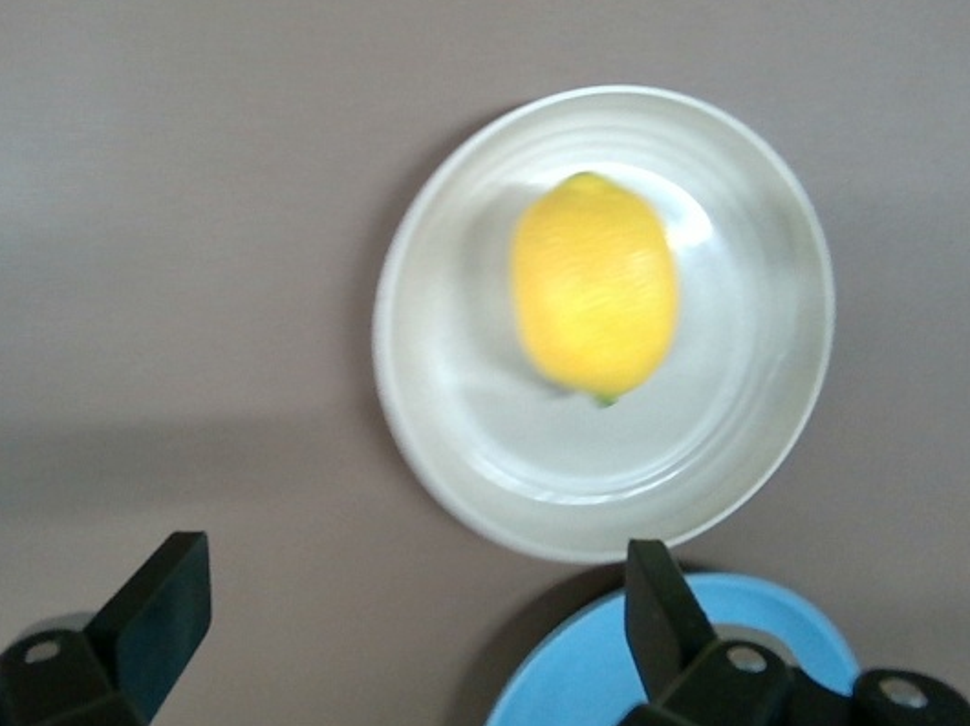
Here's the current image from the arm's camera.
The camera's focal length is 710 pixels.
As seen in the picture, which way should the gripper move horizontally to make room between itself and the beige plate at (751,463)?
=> Left.
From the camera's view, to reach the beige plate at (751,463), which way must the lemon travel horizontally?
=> Right.
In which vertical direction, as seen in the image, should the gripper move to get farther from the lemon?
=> Down.
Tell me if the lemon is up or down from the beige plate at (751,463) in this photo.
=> Up.
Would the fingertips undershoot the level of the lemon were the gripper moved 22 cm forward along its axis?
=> Nope.
